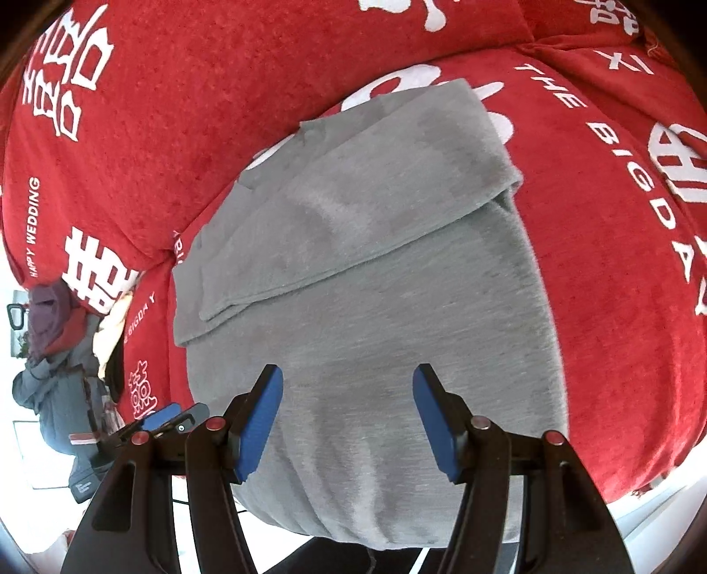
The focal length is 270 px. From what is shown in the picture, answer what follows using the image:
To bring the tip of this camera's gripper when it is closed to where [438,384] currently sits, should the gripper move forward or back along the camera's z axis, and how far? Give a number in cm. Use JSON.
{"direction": "back", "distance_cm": 3.4}

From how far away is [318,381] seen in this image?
22.0 cm

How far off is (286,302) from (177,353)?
11.65 inches

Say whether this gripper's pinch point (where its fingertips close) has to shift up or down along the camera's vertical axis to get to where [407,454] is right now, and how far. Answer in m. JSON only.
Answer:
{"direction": "down", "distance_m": 0.076}

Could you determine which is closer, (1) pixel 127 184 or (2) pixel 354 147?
(2) pixel 354 147

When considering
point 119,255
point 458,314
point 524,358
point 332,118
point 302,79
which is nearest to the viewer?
point 524,358

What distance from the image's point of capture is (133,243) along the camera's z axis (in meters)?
0.425

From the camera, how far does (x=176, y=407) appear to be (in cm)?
27.1

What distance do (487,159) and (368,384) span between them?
0.193 metres

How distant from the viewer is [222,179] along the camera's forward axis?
36.5 cm

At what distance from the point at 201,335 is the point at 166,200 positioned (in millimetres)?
238

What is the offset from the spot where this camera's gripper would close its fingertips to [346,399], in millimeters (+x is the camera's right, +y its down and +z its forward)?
(-2, 41, 75)

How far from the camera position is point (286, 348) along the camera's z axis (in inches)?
9.62

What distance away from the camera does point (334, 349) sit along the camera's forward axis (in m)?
0.218

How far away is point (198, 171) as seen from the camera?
0.326m

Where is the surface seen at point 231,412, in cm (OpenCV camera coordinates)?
(-4.1, 3.9, 8.4)

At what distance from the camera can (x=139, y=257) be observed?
1.553ft

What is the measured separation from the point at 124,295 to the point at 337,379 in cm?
76.2

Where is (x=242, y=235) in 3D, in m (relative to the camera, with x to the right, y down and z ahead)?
(-0.123, -0.077, 0.297)

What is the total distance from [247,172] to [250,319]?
0.227m

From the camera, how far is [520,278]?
153mm

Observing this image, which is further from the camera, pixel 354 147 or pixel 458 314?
pixel 354 147

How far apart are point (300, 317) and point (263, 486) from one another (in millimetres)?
207

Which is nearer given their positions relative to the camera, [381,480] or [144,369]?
[381,480]

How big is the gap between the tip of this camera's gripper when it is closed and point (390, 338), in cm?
7.3

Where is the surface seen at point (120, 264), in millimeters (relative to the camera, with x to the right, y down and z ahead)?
(-545, -87, 481)

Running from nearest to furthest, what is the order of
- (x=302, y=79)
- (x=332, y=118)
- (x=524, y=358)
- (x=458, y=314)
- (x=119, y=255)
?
1. (x=524, y=358)
2. (x=458, y=314)
3. (x=302, y=79)
4. (x=332, y=118)
5. (x=119, y=255)
